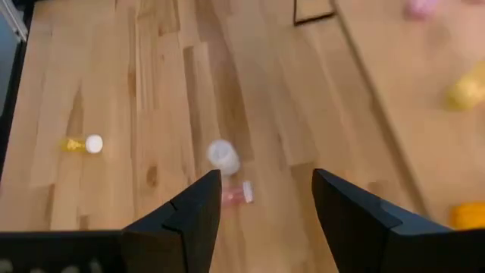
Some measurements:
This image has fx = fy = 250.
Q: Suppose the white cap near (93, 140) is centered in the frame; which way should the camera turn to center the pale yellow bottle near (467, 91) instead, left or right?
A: Right
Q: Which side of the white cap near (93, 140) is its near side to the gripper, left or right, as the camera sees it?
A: Right
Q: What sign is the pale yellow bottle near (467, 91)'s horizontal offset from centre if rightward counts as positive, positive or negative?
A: Positive
